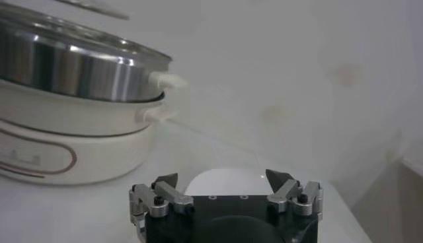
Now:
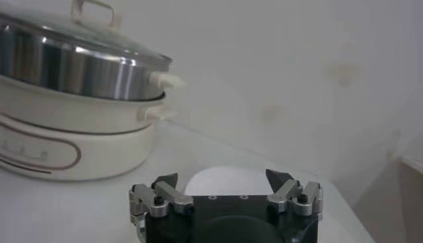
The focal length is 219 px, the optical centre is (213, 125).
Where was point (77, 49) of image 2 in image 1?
[71, 48]
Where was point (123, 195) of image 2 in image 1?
[122, 197]
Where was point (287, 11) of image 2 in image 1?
[290, 9]
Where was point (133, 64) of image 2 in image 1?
[131, 63]
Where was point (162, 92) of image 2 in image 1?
[161, 93]
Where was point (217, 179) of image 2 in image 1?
[217, 182]
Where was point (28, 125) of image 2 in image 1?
[20, 127]
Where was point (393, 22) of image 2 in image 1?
[397, 22]
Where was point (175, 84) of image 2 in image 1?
[175, 84]
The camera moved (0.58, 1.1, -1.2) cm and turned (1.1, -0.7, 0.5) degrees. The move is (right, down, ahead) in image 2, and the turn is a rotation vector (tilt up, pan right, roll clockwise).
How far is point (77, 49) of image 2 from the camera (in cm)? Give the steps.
Match in image 1: (71, 48)
Lens distortion: small
Corrected for the turn = (71, 48) rotated by (-1.1, 0.7, -0.5) degrees = (75, 54)
Shift in y = 54 - 49 = 5 px, too small to triangulate
Estimated depth: about 27.4 cm
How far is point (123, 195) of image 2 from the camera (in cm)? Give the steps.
Match in image 1: (122, 197)
Lens distortion: small
Corrected for the turn = (122, 197) rotated by (-1.1, 0.7, -0.5) degrees = (125, 202)
Shift in y = 202 - 195 = 7 px, too small to triangulate
Estimated depth: about 35.8 cm
